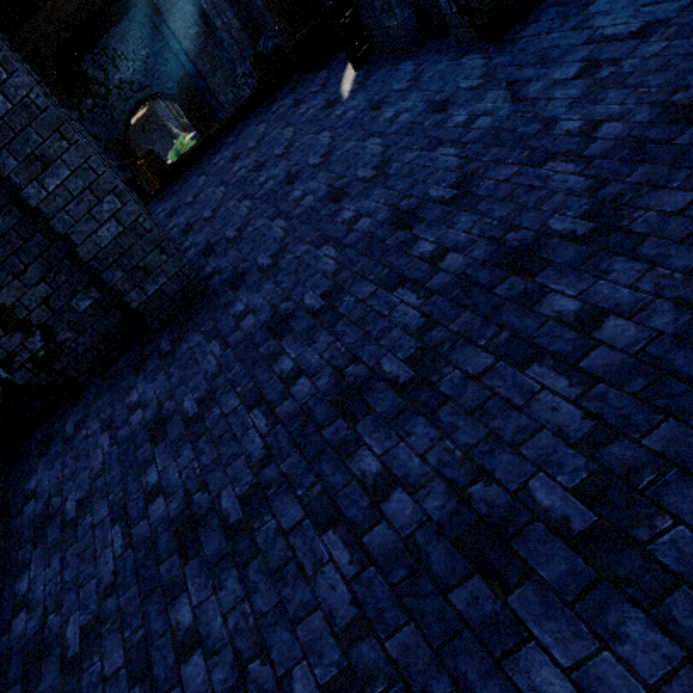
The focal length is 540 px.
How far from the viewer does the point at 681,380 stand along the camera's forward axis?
2791 mm

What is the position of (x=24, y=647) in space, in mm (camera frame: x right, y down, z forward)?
(-2461, 2302, 3672)

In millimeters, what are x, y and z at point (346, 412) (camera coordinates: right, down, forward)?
(-22, 469, 3772)

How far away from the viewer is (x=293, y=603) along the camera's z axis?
2.88 meters

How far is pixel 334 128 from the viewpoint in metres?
8.17

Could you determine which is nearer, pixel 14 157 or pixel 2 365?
pixel 14 157

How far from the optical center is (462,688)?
2.22m

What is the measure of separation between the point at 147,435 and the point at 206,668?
258 cm

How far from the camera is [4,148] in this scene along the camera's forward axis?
511cm

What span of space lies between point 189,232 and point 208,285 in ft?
7.59

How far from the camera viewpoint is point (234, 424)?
14.2 feet

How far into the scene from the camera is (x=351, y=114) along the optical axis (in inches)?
321

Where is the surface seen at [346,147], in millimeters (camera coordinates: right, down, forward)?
(-65, -2536, 7377)

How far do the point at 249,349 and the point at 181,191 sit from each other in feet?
22.6

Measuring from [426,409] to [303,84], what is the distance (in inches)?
372

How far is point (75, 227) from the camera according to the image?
5639mm

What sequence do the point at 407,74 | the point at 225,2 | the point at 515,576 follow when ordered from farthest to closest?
the point at 225,2 → the point at 407,74 → the point at 515,576

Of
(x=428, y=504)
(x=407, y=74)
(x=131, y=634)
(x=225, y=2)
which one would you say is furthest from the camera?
(x=225, y=2)

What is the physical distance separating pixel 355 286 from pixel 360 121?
382 centimetres

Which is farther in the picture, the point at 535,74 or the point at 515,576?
the point at 535,74

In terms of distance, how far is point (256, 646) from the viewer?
2.79 meters

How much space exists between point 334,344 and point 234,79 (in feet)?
60.0
